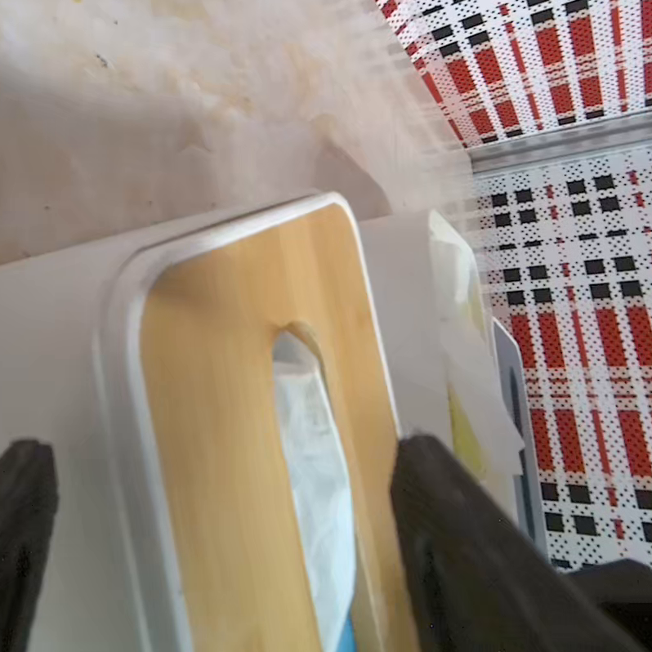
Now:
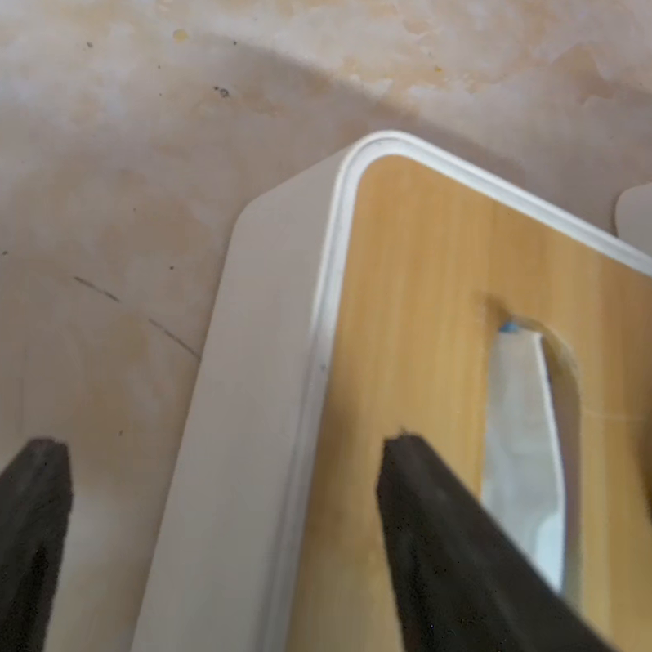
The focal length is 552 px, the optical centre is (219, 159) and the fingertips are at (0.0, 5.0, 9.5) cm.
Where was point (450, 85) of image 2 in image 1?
[253, 115]
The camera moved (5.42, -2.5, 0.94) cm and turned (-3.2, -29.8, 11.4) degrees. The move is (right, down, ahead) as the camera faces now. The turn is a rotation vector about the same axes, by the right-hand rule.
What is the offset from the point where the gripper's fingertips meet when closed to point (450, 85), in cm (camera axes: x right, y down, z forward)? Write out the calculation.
Same point in image 1: (253, 115)
Lens distortion: small
Without the rotation = (253, 115) rotated by (3.2, 29.8, -11.4) degrees = (565, 32)
Disparity in x = 565 - 450 = 115 px
Pixels from centre = 565 - 219 = 346 px
Depth = (focal length · move right - pixels from centre · move ahead) / disparity = (552 · 5.42 - 346 · 0.94) / 115 = (2991.84 - 325.24) / 115 = 2666.6 / 115 = 23.2 cm
Right of the camera ≈ 9.7 cm
Down from the camera ≈ -2.9 cm
Offset = (right, down, depth) - fingertips = (9.7, -2.9, 23.2) - (0.0, 5.0, 9.5) = (9.7, -7.9, 13.7) cm
Between the fingers? no
